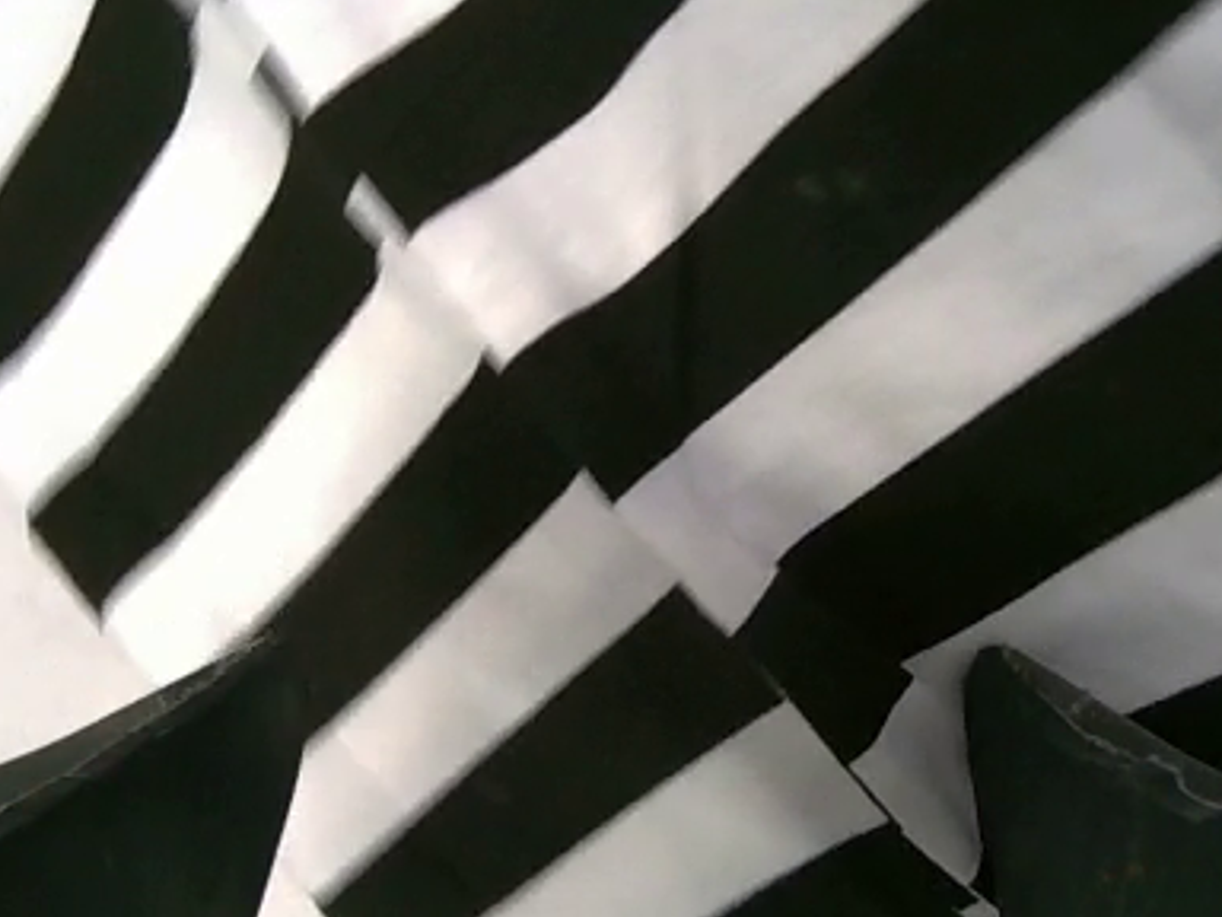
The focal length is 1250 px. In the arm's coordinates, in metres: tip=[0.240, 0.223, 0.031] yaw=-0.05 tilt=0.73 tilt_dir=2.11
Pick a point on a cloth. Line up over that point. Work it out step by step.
Cloth: at (644, 253)
Spot straight below the gripper: (694, 634)
Offset right in the picture ≈ -0.006 m
Offset up in the picture ≈ 0.049 m
Picture right, in the arm's axes = (cos(yaw), sin(yaw)) = (cos(-0.05), sin(-0.05)) = (0.999, -0.050)
Picture up, in the arm's axes = (-sin(yaw), cos(yaw)) = (0.050, 0.999)
Move = offset right × picture right + offset up × picture up = -0.006 × (0.999, -0.050) + 0.049 × (0.050, 0.999) = (-0.004, 0.049) m
New position = tip + move = (0.240, 0.223) + (-0.004, 0.049) = (0.236, 0.272) m
Length of the move = √((-0.004)² + 0.049²) = 0.049 m
Lined up before moving (within 0.02 m)? 0.049 ≥ 0.02, so no
